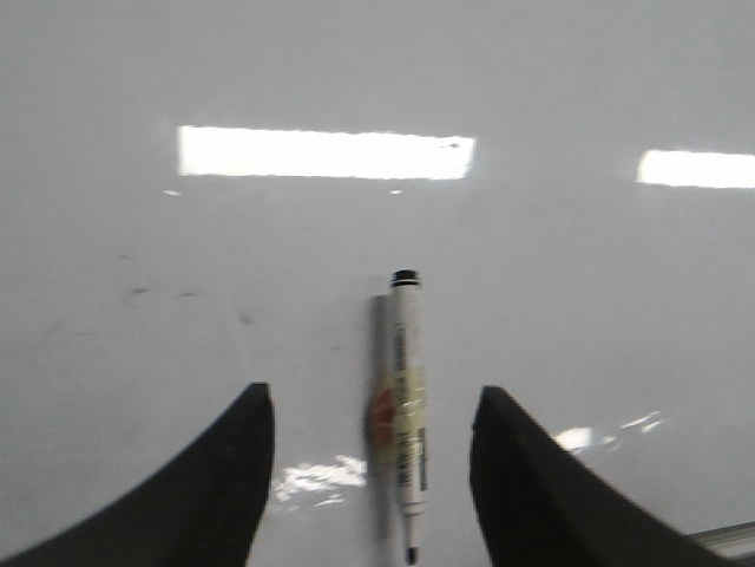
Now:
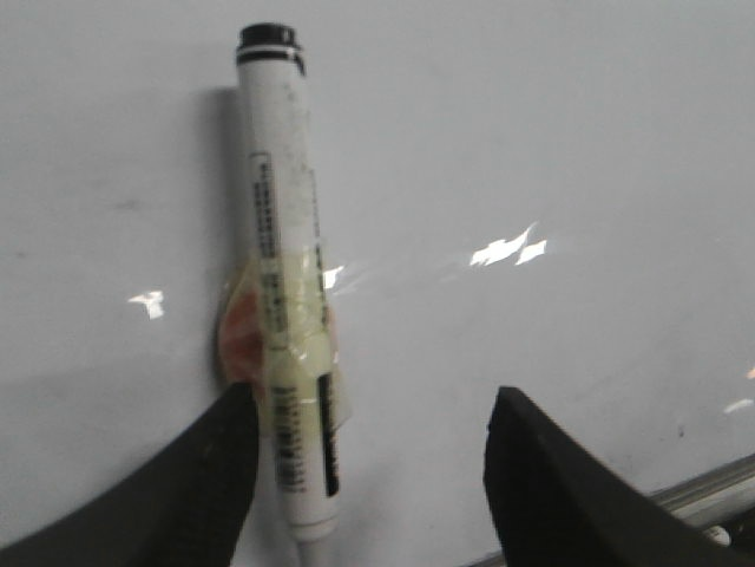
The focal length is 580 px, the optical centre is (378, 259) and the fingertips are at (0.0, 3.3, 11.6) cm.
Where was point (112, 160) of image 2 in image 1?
[332, 327]
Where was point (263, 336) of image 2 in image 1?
[393, 409]
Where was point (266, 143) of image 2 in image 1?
[403, 319]
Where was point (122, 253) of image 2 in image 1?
[330, 370]
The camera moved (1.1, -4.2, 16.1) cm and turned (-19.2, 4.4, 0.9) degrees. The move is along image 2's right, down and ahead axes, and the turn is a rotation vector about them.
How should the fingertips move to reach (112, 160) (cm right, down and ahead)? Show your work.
In image 1: (332, 327)
Lens distortion: small
Corrected for the turn = (332, 327) rotated by (19.2, -4.4, -0.9) degrees = (285, 131)
Shift in x = 285 - 112 = 173 px
Pixels from centre = 285 - 378 = -93 px
Depth = (focal length × move right - pixels from centre × move ahead) / shift = (580 × 1.1 - (-93) × 16.1) / 173 = (638 - (-1497.3)) / 173 = 2135.3 / 173 = 12.3 cm
Right of the camera = (x - centre x) × depth / focal length = (112 - 378) × 12.3 / 580 = -5.6 cm
Down from the camera = (y - centre y) × depth / focal length = (160 - 259) × 12.3 / 580 = -2.1 cm
From the fingertips = (right, down, depth) - fingertips = (-5.6, -2.1, 12.3) - (0.0, 3.3, 11.6) = (-5.6, -5.4, 0.7) cm
Is that point where the fingertips would close? no
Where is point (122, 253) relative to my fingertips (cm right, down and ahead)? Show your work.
In image 1: (330, 370)
Lens distortion: small
Corrected for the turn = (330, 370) rotated by (19.2, -4.4, -0.9) degrees = (285, 175)
Shift in x = 285 - 122 = 163 px
Pixels from centre = 285 - 378 = -93 px
Depth = (focal length × move right - pixels from centre × move ahead) / shift = (580 × 1.1 - (-93) × 16.1) / 163 = (638 - (-1497.3)) / 163 = 2135.3 / 163 = 13.1 cm
Right of the camera = (x - centre x) × depth / focal length = (122 - 378) × 13.1 / 580 = -5.8 cm
Down from the camera = (y - centre y) × depth / focal length = (253 - 259) × 13.1 / 580 = -0.1 cm
From the fingertips = (right, down, depth) - fingertips = (-5.8, -0.1, 13.1) - (0.0, 3.3, 11.6) = (-5.8, -3.4, 1.5) cm
Is that point where the fingertips would close? no
